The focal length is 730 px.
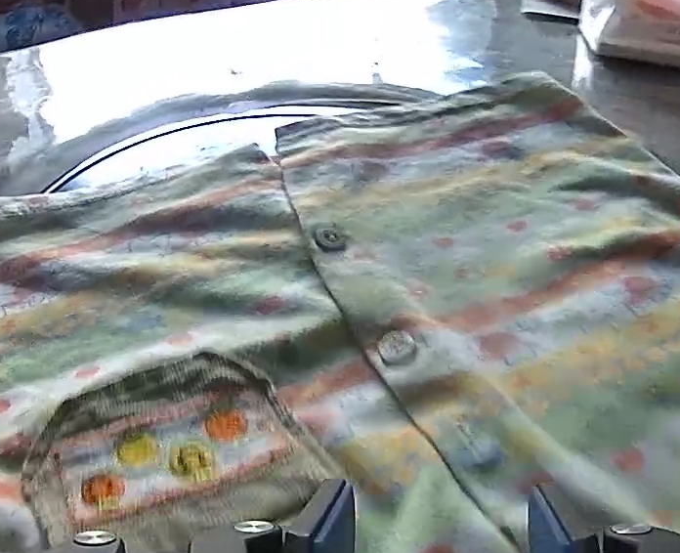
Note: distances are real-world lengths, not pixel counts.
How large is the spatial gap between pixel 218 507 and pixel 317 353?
73 millimetres

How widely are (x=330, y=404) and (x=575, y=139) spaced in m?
0.222

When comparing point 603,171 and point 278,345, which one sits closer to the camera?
point 278,345

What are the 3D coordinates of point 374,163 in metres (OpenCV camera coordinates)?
(0.017, -0.057, 0.365)

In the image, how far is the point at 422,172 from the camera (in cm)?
35.8

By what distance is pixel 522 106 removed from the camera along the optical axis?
0.409 m

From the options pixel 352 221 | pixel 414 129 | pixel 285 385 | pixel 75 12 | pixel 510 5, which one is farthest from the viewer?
pixel 75 12

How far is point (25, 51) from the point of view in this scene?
1.882 ft

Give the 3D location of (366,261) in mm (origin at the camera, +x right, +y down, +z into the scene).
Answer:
(11, -6, 299)

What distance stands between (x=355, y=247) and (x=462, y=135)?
0.118m

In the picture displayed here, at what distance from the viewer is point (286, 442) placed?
0.739 feet

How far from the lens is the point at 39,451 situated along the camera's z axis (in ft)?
0.729

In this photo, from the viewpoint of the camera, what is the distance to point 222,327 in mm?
271

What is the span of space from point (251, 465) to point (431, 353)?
0.075m

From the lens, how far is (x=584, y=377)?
238mm

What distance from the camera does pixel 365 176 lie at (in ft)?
1.169

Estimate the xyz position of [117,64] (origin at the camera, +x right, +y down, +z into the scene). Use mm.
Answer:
(-172, -160, 520)

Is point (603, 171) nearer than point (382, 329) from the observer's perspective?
No

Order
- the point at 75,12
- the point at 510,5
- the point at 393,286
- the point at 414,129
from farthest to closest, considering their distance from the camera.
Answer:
the point at 75,12
the point at 510,5
the point at 414,129
the point at 393,286

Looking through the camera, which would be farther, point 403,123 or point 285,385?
point 403,123

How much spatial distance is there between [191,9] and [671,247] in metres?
1.749

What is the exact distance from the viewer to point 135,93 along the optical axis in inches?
18.49

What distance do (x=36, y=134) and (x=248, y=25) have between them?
0.218 metres
